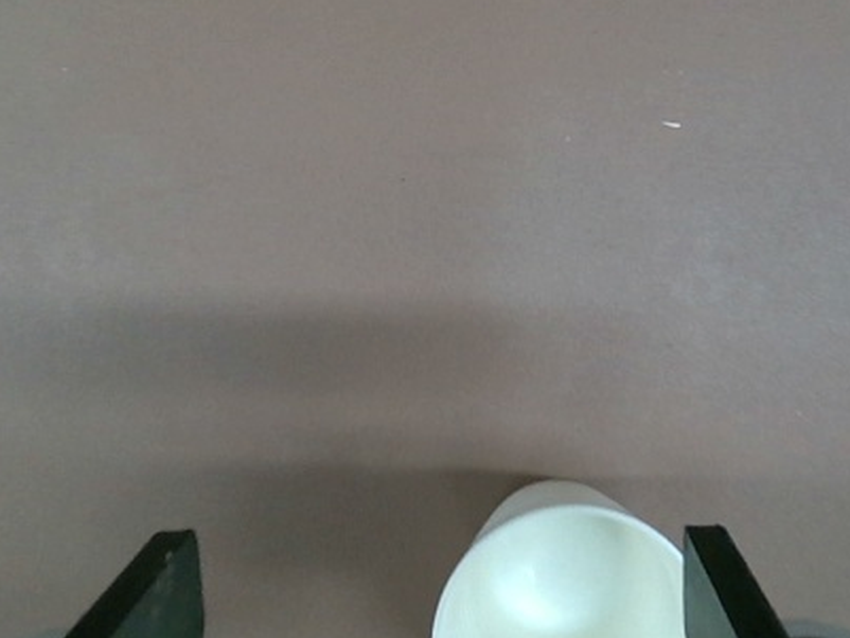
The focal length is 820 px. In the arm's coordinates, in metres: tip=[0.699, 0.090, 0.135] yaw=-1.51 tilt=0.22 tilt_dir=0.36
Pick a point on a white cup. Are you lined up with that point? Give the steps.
White cup: at (558, 624)
Spot straight below the gripper: (488, 439)
Offset right in the image ~ 0.024 m
Offset up in the image ~ -0.065 m
Image right, in the arm's axes = (cos(yaw), sin(yaw)) = (cos(-1.51), sin(-1.51)) = (0.061, -0.998)
Image up, in the arm's axes = (-sin(yaw), cos(yaw)) = (0.998, 0.061)
Move = offset right * image right + offset up * image up = 0.024 * (0.061, -0.998) + (-0.065) * (0.998, 0.061) = (-0.063, -0.028) m
Goal = tip + move = (0.699, 0.090) + (-0.063, -0.028) = (0.636, 0.062) m
Distance to move = sqrt((-0.063)**2 + (-0.028)**2) = 0.069 m
Lined up (within 0.02 m)? 0.069 >= 0.02, so no
